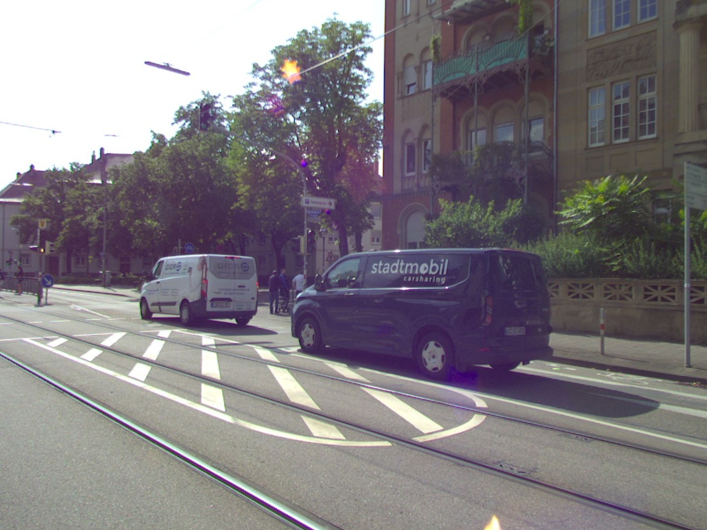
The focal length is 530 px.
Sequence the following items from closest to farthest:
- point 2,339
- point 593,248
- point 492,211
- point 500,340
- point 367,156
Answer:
point 500,340, point 2,339, point 593,248, point 492,211, point 367,156

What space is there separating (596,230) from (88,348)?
13.9 meters

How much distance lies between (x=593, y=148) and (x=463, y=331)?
15.3 meters

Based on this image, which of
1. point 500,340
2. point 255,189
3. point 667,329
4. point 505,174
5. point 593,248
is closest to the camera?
point 500,340

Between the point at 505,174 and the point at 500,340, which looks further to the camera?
the point at 505,174

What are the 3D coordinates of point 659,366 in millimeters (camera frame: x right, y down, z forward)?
(5504, 1771, 9566)

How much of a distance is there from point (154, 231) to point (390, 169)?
1925 cm

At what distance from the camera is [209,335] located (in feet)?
43.2

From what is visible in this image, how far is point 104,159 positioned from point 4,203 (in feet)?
46.9

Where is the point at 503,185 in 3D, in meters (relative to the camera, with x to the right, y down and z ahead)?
(5.74, -2.97, 20.16)

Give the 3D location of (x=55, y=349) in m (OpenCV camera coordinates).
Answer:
(-5.72, 1.57, 10.08)

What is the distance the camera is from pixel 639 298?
45.3 feet

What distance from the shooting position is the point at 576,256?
14059 mm

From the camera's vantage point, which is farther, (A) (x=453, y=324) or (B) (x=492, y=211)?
(B) (x=492, y=211)

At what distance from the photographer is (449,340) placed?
758 centimetres

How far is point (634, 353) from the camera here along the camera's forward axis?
10.9 m

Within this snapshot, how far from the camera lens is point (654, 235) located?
14112 mm

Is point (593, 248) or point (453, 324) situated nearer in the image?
point (453, 324)

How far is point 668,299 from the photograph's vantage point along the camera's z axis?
12.4 metres

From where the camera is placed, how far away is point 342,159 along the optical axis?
28794 millimetres

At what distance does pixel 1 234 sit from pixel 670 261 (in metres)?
79.0

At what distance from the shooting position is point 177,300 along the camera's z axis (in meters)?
14.8

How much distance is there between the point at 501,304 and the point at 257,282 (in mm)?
8954
